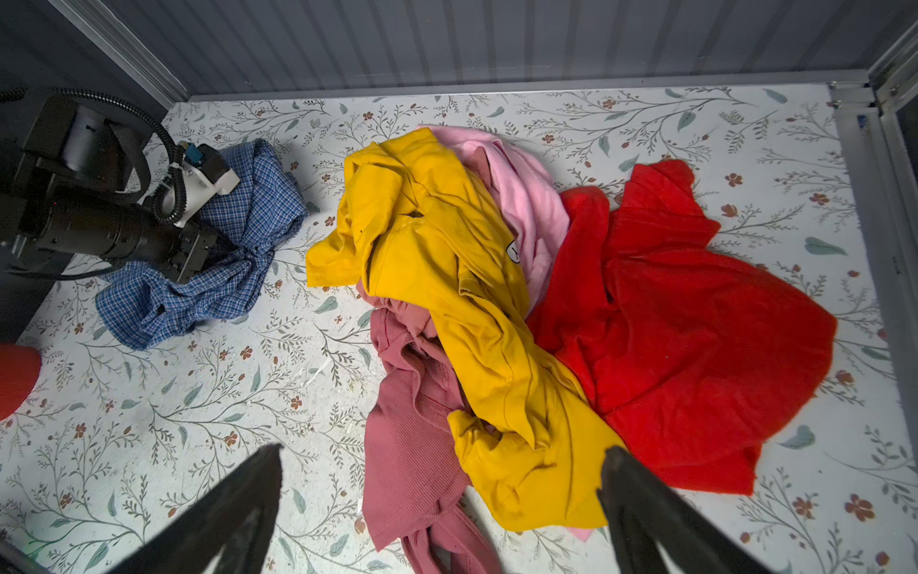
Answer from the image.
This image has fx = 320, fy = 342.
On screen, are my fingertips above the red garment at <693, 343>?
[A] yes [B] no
[B] no

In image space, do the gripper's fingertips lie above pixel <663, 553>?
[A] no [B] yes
[B] yes

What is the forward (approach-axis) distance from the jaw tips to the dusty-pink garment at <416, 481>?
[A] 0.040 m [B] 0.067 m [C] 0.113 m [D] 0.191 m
[C] 0.113 m

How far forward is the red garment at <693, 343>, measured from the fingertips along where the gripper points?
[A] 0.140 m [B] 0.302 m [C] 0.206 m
[A] 0.140 m

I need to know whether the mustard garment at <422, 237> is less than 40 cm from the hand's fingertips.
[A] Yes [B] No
[A] Yes

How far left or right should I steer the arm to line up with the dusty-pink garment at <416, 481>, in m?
0.020 m left.

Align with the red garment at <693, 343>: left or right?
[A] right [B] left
[A] right

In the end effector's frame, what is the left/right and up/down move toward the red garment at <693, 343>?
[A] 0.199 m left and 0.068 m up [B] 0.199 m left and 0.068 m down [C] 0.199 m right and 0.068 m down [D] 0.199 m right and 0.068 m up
[C] 0.199 m right and 0.068 m down

